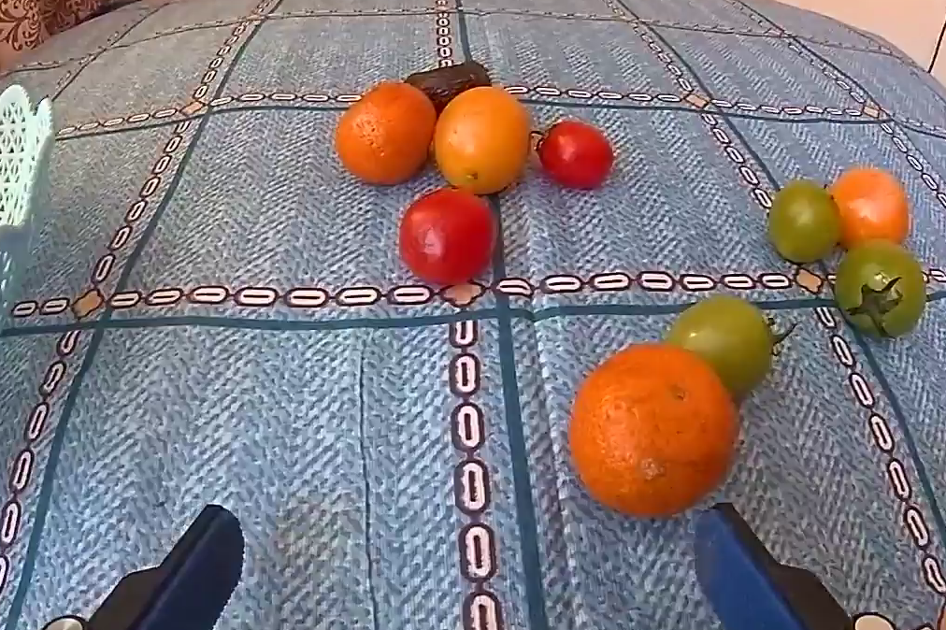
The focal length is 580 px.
Q1. If a flashlight at the small red tomato located at (447, 235) were aimed straight at the green tomato located at (878, 285), which way across the photo would its beam point, left or right?
A1. right

Q2. With left and right reversed by mistake, which of the green tomato located at (878, 285) or the small red tomato located at (447, 235) would be picked as 'the one on the right'?
A2. the small red tomato

